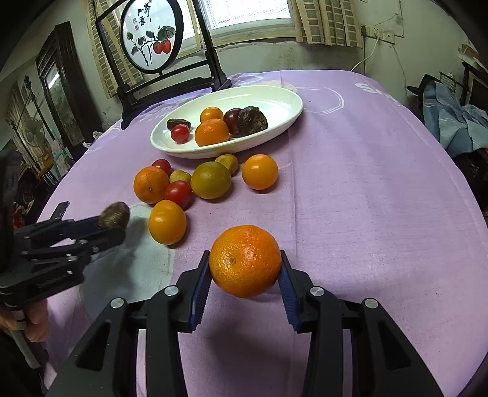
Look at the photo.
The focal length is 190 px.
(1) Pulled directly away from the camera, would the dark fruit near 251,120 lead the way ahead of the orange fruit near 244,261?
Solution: yes
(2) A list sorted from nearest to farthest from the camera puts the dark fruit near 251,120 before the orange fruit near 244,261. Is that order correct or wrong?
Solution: wrong
